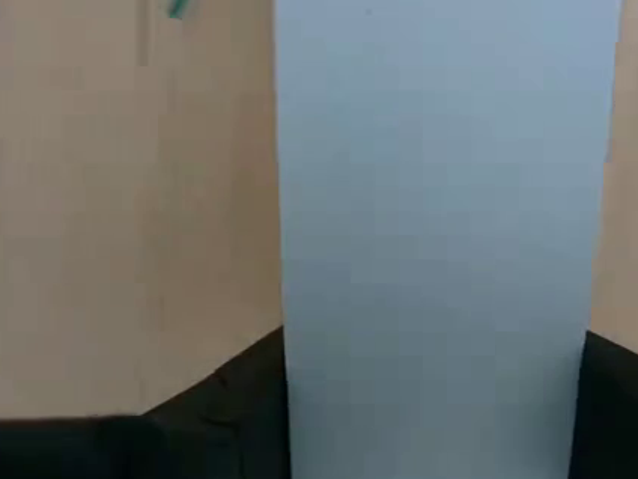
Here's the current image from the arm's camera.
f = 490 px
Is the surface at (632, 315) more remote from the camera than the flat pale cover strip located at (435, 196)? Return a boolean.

True

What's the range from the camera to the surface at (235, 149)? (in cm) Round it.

Along the camera's viewing axis, the surface at (235, 149) is 13cm out.

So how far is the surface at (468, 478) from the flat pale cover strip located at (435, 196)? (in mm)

The Euclidean distance from the surface at (468, 478) to the flat pale cover strip located at (435, 196) measures 48mm.

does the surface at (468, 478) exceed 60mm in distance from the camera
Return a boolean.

True

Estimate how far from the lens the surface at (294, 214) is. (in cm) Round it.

The surface at (294, 214) is at a depth of 8cm.

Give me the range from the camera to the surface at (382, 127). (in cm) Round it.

The estimated depth of the surface at (382, 127) from the camera is 7cm.

